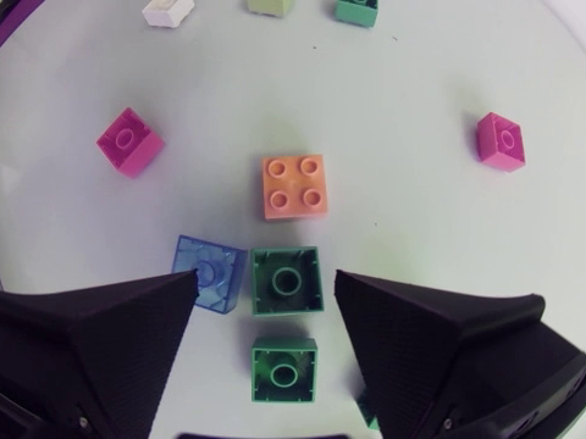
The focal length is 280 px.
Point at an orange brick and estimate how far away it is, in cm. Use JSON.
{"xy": [293, 174], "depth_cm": 13.7}
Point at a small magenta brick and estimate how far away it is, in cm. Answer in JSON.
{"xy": [130, 144], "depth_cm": 14.4}
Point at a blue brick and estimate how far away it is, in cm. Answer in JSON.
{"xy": [211, 257], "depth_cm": 13.1}
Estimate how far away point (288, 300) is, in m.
0.128
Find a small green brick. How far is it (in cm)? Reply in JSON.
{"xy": [282, 354], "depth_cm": 12.3}
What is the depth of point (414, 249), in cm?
14.2
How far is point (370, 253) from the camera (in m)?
0.144
